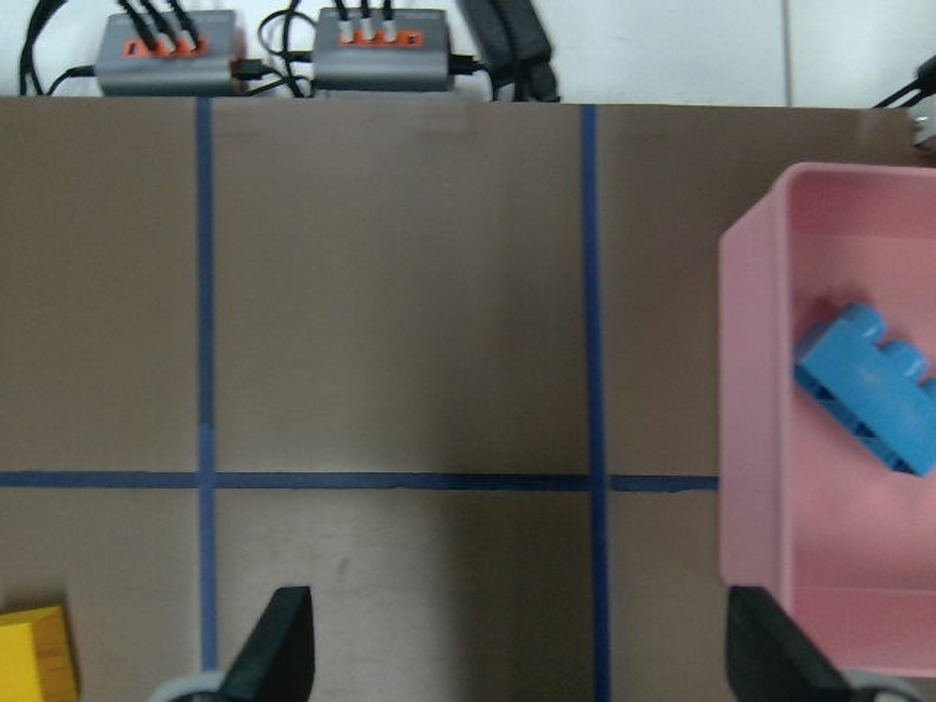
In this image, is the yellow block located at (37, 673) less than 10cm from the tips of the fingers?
Nope.
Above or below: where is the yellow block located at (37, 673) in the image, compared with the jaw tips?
Below.
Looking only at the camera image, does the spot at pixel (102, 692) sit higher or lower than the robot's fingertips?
Lower.
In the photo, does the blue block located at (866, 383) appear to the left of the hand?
Nope.
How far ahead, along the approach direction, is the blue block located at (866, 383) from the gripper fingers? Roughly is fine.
9in.
